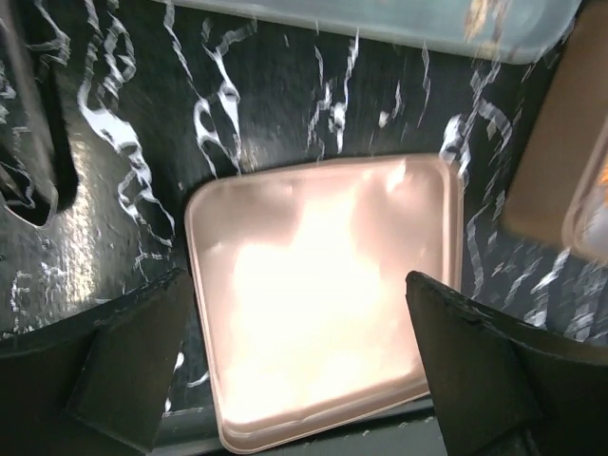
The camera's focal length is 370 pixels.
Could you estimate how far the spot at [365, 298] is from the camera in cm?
26.4 cm

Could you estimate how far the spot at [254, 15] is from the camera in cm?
19.6 cm

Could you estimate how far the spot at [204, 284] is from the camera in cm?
22.2 cm

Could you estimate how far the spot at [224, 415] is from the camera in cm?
24.9 cm

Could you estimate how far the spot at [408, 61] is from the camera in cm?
23.3 cm

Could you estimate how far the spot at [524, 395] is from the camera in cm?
7.2 cm

